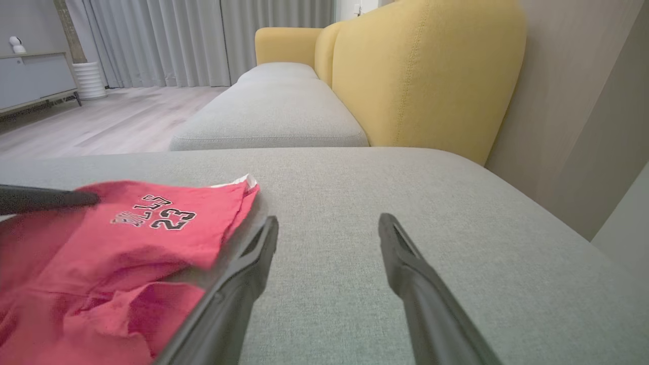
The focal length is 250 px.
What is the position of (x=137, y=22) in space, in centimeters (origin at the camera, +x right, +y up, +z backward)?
(-234.2, 224.8, -298.3)

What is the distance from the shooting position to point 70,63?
231.6 cm

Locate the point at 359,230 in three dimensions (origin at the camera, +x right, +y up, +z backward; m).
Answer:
(0.037, -0.030, -0.268)

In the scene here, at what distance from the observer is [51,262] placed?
0.644ft

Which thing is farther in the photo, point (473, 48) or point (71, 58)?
point (71, 58)

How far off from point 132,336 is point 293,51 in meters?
2.990

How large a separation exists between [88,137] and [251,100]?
5.073 feet

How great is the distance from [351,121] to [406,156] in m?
0.370

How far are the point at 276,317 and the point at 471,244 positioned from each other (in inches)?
8.31

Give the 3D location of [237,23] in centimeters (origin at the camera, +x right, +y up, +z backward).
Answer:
(-112.5, 230.8, -315.7)

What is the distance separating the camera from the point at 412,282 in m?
0.074

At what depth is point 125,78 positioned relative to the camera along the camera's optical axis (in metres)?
3.299

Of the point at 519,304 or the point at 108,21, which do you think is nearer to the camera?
the point at 519,304

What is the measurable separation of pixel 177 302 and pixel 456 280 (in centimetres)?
23.2

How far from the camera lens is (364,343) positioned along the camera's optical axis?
7.09 inches

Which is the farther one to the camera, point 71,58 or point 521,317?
point 71,58

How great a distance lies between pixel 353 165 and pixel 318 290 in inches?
9.80

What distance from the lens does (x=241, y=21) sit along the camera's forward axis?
3.150 meters

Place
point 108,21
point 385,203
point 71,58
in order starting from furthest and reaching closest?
point 108,21 → point 71,58 → point 385,203

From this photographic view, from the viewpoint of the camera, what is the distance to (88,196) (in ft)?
0.776

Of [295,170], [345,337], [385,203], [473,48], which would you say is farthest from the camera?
[473,48]

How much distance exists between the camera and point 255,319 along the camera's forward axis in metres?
0.189

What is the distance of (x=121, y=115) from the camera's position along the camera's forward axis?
82.54 inches
